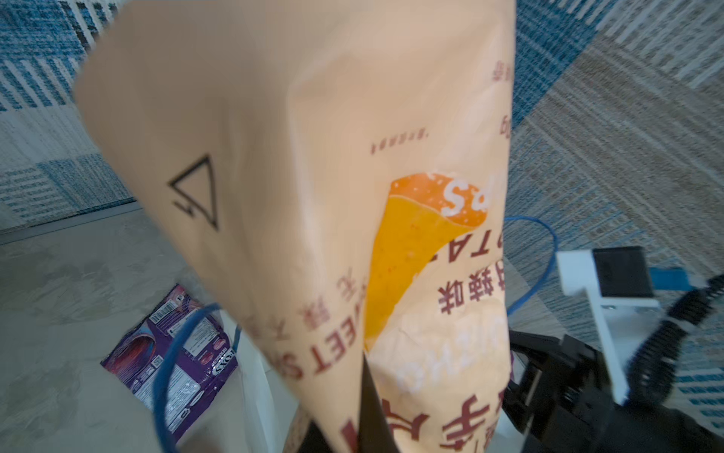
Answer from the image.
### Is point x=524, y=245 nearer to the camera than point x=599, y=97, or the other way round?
Closer: point x=599, y=97

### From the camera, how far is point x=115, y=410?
Close to 347 mm.

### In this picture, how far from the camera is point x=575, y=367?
About 178 mm.

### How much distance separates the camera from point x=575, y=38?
Somewhere near 355 mm.

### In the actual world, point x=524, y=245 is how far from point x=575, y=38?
That's roughly 323 mm.

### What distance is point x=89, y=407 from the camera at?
Roughly 343 mm.

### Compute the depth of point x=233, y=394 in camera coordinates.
The camera is 388 mm from point x=233, y=394.

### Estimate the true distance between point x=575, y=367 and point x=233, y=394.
Estimated: 425 mm.

